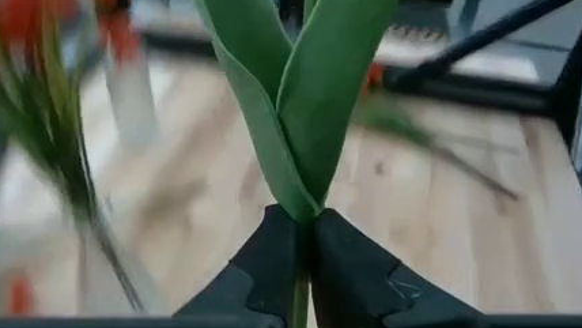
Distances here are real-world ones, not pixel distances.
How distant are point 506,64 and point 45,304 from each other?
772 millimetres

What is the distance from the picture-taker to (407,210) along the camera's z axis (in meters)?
0.521

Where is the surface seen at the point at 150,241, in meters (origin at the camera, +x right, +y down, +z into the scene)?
(-0.150, 0.082, 0.461)

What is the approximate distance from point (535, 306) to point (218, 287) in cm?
46.2

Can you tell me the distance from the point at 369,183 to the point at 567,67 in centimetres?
34.0

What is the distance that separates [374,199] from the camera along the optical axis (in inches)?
20.87

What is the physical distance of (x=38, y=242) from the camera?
0.448m

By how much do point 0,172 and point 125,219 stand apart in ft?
0.606

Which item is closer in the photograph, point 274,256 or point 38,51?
point 274,256

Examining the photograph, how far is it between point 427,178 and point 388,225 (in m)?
0.099

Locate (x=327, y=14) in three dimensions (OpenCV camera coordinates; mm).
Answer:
(8, -33, 97)

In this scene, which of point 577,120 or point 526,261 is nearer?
point 526,261

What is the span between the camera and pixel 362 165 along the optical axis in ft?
1.883

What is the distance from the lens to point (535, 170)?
0.589m

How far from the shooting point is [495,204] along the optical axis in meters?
0.539

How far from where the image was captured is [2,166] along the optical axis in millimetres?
525

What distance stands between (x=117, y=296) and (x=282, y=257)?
325 mm

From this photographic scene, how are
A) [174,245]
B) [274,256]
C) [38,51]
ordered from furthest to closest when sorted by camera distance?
1. [174,245]
2. [38,51]
3. [274,256]

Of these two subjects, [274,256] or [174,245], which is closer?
[274,256]

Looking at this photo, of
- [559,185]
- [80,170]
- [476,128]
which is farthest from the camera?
[476,128]

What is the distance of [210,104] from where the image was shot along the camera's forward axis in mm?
651

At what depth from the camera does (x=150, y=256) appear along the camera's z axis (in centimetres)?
44.8

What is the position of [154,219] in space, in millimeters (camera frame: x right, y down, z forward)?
(-152, 62, 483)
